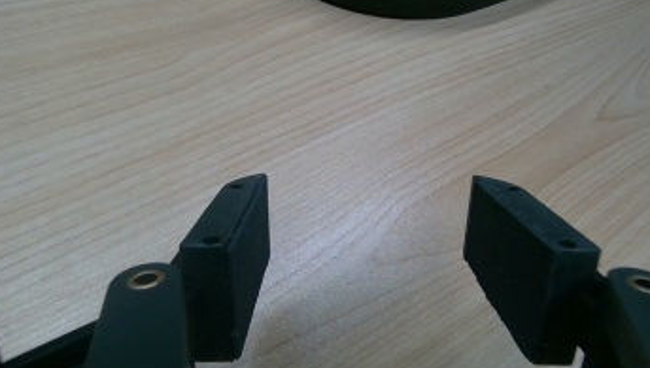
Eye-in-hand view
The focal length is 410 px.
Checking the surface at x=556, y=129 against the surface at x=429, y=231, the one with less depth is the surface at x=429, y=231.
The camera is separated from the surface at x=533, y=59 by 0.20 meters.
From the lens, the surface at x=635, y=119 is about 0.18 meters away.
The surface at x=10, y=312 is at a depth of 0.11 meters.
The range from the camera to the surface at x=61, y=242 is 0.13 meters.
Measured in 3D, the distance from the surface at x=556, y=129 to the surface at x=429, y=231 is 0.08 meters.
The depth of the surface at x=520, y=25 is 0.22 meters.
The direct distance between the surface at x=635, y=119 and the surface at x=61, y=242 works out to 0.23 meters.
